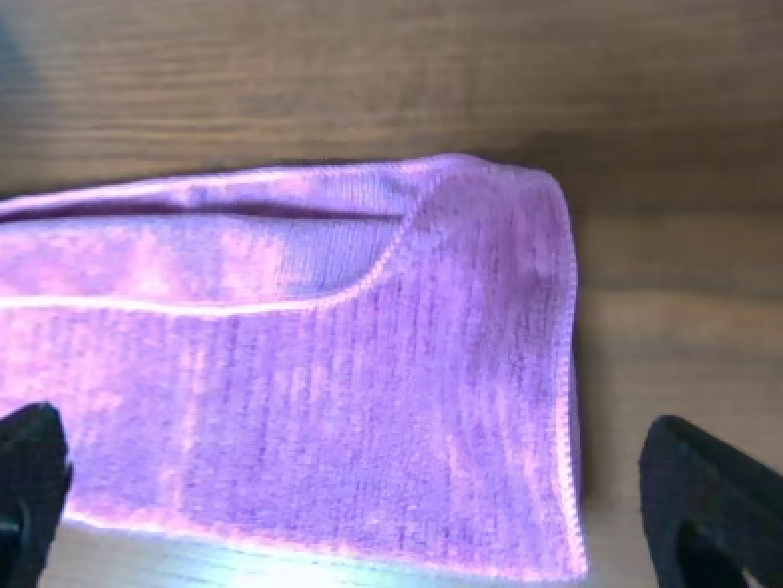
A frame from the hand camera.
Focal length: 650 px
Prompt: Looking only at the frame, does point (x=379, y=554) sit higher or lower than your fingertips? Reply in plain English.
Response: Point (x=379, y=554) is lower in the frame.

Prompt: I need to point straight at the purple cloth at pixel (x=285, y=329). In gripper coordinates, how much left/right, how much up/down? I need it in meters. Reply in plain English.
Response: The sideways and vertical offset from the gripper's axis to the purple cloth at pixel (x=285, y=329) is 0.024 m left and 0.060 m down.

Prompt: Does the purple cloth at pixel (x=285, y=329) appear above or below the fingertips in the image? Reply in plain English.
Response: In the image, the purple cloth at pixel (x=285, y=329) is above the fingertips.

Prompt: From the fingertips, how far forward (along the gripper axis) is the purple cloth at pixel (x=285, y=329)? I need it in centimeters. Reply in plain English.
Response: The remaining forward travel before the fingers are even with the purple cloth at pixel (x=285, y=329) is 12.6 cm.

